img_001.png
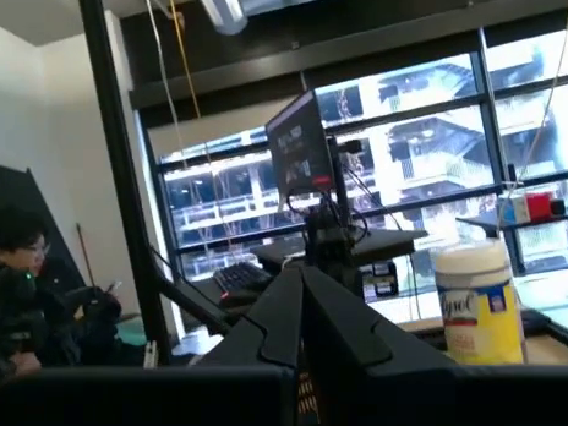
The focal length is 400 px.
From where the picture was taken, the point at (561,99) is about 3.53 m away.
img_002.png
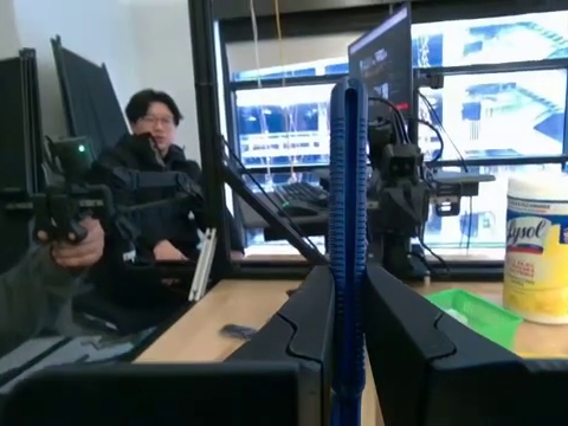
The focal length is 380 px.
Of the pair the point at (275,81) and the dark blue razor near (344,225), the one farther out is the point at (275,81).
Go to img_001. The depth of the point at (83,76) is 3.43 m.
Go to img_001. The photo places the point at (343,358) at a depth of 0.07 m.
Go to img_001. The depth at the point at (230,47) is 3.59 m.
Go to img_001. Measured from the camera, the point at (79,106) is 3.44 m away.
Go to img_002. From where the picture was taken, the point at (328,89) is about 3.43 m away.
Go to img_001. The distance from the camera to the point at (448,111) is 3.64 m.
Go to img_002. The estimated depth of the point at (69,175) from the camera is 0.71 m.
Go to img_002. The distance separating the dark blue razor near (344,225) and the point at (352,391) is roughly 0.04 m.
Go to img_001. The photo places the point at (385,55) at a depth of 3.61 m.
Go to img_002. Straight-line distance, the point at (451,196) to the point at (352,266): 0.54 m.
